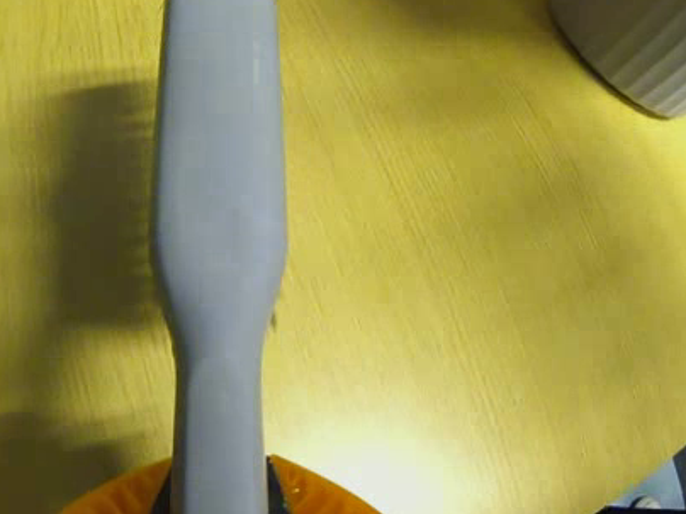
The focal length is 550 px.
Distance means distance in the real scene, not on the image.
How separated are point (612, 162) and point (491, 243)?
16.5cm

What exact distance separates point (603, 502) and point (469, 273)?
0.192m

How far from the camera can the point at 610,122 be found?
40.9 centimetres

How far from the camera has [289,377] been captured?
9.52 inches

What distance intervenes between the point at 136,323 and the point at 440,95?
250mm

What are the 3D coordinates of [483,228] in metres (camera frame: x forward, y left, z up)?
(0.314, -0.083, 0.018)

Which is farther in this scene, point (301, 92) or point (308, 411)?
point (301, 92)

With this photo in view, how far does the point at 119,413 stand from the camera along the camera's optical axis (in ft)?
0.667

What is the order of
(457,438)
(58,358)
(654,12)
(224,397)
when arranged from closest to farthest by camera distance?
(224,397)
(58,358)
(457,438)
(654,12)

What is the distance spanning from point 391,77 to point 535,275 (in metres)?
0.167

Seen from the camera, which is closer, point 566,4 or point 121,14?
point 121,14

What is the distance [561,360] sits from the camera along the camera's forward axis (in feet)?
0.994

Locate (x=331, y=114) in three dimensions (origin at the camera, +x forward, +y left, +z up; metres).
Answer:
(0.304, 0.004, 0.093)

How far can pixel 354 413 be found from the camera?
248 mm

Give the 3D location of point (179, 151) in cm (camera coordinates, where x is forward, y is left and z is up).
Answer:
(12.6, 4.0, 2.9)

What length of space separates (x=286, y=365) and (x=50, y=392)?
10.6 centimetres

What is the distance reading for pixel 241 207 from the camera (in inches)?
4.96

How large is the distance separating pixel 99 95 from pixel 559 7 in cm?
41.2

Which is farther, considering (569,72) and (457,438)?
(569,72)

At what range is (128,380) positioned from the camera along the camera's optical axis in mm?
210

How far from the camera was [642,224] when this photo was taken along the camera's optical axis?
1.231ft

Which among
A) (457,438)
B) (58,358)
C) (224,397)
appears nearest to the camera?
(224,397)

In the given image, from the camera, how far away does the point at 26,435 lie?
0.185 m
